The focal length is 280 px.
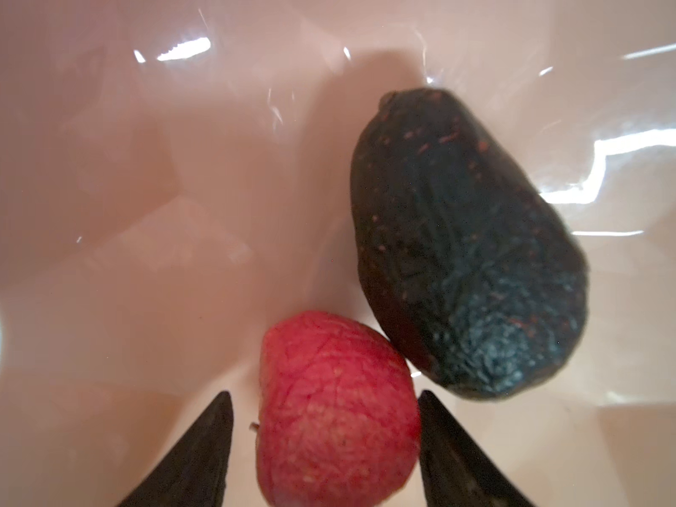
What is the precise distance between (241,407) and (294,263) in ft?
0.18

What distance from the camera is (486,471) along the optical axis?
6.6cm

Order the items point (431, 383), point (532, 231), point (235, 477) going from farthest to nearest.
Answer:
point (431, 383) → point (235, 477) → point (532, 231)

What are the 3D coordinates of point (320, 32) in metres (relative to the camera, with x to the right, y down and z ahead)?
(-0.005, -0.055, 0.075)

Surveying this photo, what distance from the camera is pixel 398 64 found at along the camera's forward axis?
8.6cm

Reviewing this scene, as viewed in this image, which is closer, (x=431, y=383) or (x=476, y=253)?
(x=476, y=253)

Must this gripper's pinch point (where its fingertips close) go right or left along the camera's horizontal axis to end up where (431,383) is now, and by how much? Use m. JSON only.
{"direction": "right", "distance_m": 0.048}

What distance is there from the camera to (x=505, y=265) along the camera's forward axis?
0.242ft

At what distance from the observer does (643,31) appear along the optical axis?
0.08 meters

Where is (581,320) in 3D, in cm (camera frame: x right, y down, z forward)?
(6.5, 1.7, 8.0)

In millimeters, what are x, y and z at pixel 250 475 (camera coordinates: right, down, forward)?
(-33, 78, 106)

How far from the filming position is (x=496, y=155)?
0.243 ft

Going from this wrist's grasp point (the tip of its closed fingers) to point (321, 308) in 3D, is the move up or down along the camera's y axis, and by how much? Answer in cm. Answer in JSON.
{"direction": "up", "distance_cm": 2.8}

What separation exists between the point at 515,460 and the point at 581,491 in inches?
0.90

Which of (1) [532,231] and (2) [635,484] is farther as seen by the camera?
(2) [635,484]

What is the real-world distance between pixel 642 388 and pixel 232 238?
0.551 ft

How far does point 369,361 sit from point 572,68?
106 mm

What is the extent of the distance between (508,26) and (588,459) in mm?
156

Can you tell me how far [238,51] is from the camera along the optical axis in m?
0.08

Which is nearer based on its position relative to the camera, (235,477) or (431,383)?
(235,477)

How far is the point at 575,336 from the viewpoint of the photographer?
0.08 m

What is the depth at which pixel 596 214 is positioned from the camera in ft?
0.36

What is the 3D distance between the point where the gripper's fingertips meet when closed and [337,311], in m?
0.04

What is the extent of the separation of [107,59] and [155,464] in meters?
0.13

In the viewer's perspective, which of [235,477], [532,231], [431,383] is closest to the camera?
[532,231]

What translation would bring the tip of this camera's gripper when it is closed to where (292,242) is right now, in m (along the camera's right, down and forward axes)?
(-0.011, -0.053, 0.014)

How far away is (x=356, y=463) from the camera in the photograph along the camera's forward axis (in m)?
0.07
